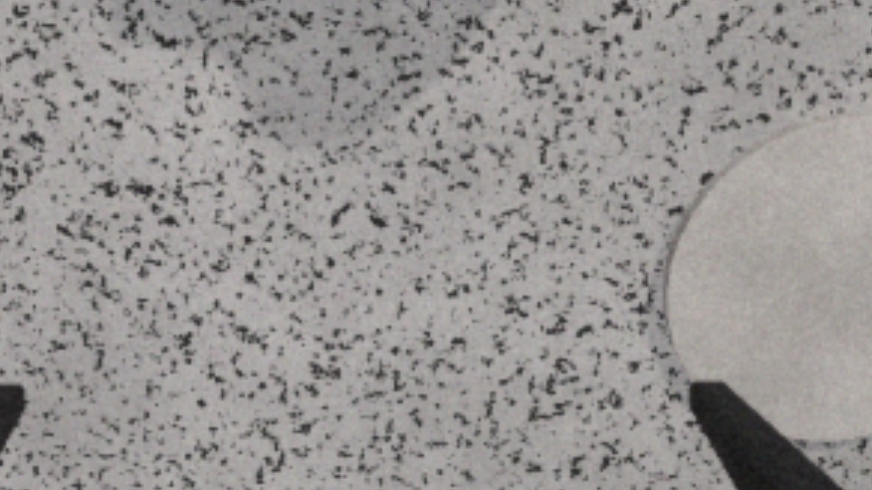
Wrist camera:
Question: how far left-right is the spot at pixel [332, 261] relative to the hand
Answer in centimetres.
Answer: Left: 0.6 cm

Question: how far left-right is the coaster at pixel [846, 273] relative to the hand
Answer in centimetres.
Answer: Right: 12.8 cm

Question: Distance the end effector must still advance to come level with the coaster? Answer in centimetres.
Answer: 9.4 cm

